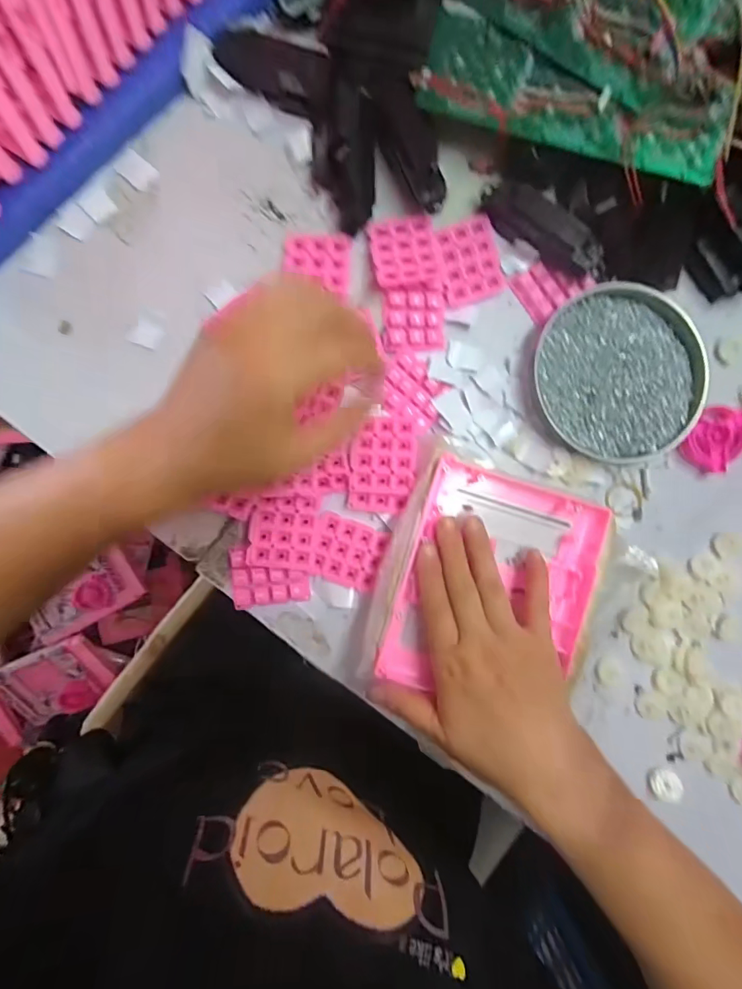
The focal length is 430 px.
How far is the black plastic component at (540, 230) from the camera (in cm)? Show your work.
Endpoints: (481, 194), (601, 268)
Physical span ≈ 10.9 cm
Apparent span = √((601 - 481)² + (268 - 194)²) = 141 px
Distance from the camera = focal length × physical span / apparent span = 430 × 10.9 / 141 = 33.2 cm
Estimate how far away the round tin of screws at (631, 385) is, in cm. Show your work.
Endpoints: (621, 281), (621, 466)
Physical span ≈ 14.9 cm
Apparent span = 466 - 281 = 185 px
Distance from the camera = focal length × physical span / apparent span = 430 × 14.9 / 185 = 34.6 cm
